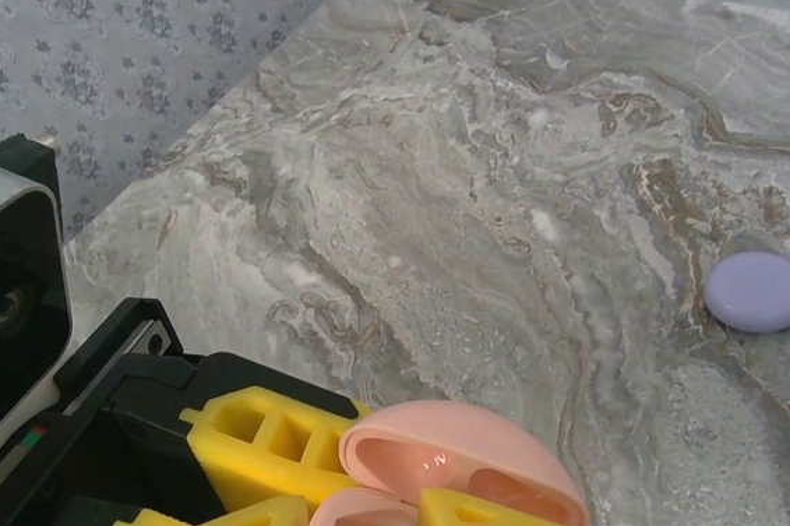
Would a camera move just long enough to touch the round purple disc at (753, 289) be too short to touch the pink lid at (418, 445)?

no

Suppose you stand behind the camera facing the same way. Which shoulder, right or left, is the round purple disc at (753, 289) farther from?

left

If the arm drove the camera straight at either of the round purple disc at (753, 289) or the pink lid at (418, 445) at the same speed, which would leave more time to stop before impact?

the round purple disc

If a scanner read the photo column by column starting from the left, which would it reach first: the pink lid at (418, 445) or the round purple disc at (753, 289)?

the pink lid

